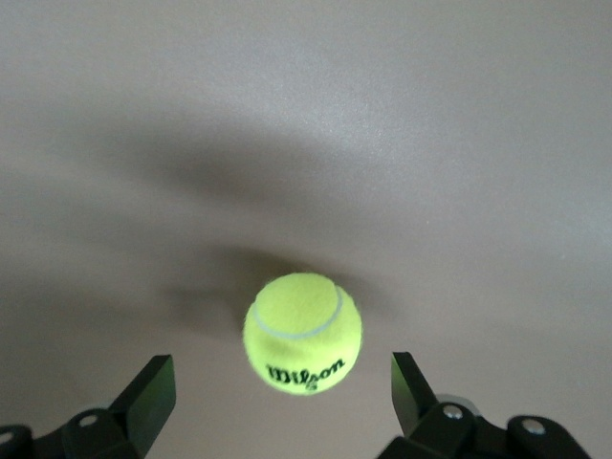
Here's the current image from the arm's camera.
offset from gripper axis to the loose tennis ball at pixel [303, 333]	9 mm right; 5 mm up
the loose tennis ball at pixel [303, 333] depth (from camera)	188 mm
